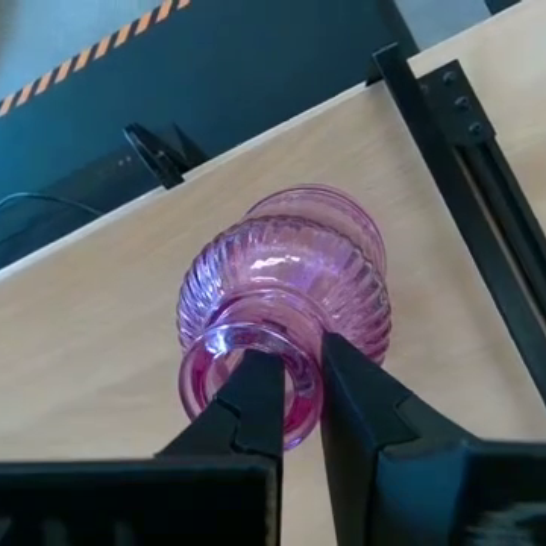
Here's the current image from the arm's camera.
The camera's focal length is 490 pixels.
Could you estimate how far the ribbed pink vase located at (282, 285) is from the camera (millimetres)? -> 118
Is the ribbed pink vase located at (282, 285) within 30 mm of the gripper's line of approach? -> yes
